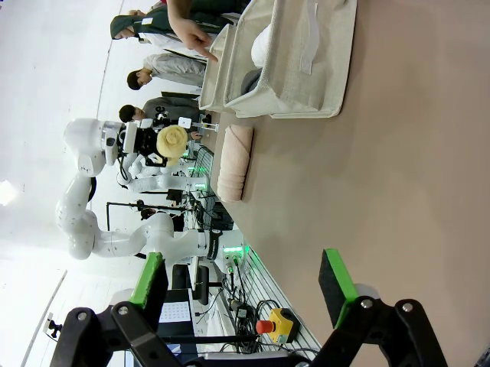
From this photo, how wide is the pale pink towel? roughly 73 mm
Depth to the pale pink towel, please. roughly 730 mm
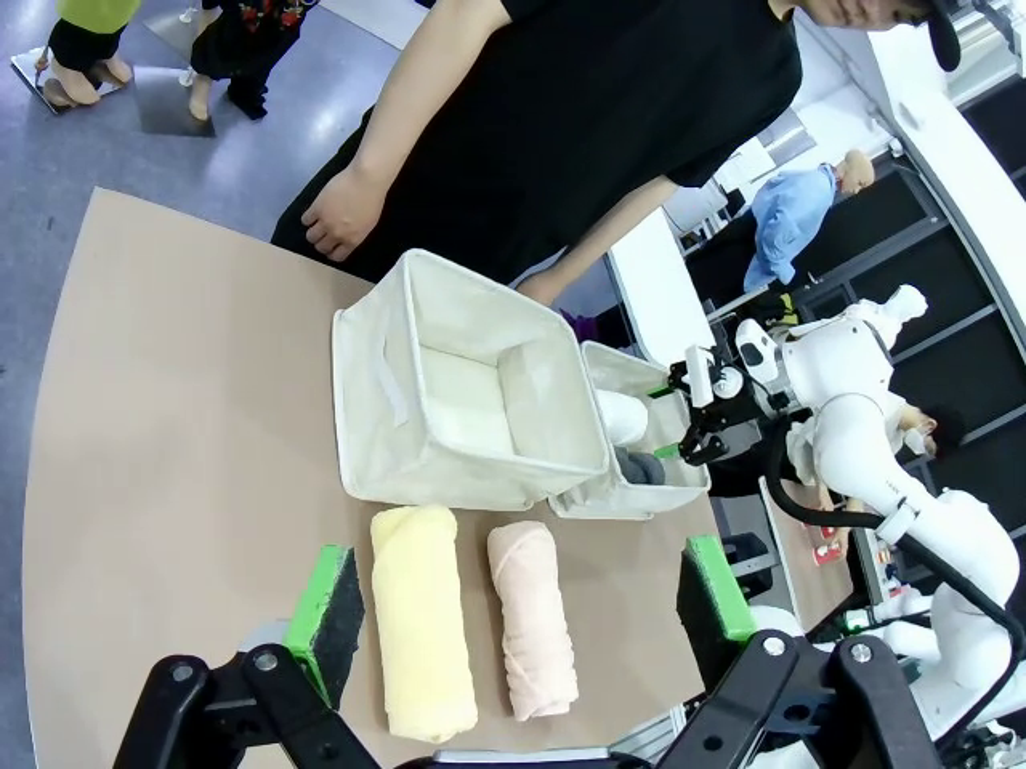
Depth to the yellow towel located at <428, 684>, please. roughly 437 mm
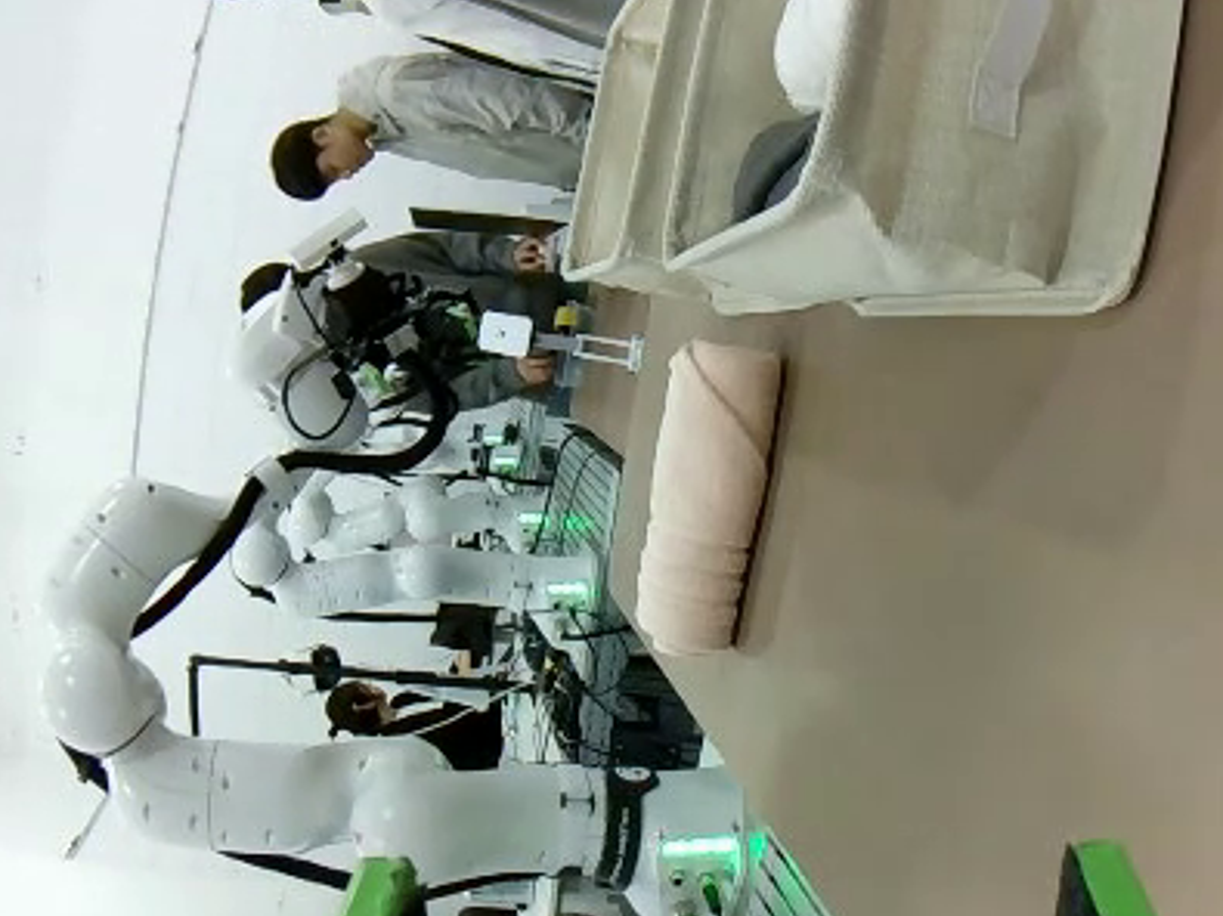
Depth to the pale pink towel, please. roughly 724 mm
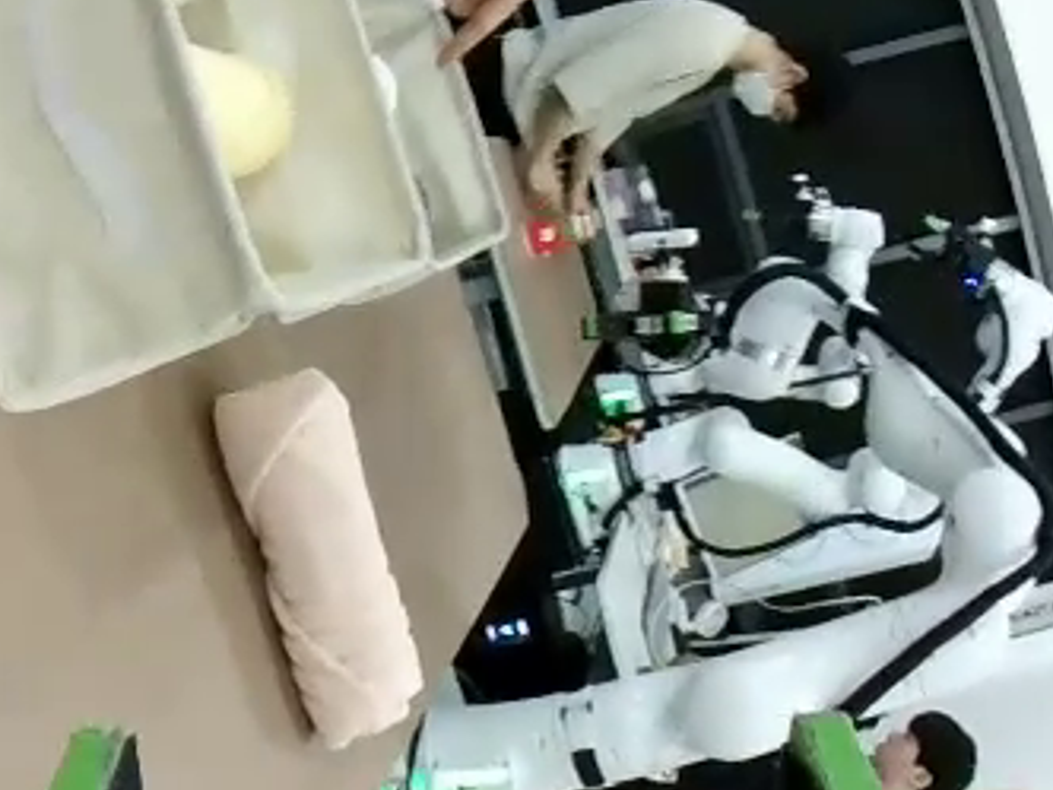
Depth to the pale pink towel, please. roughly 617 mm
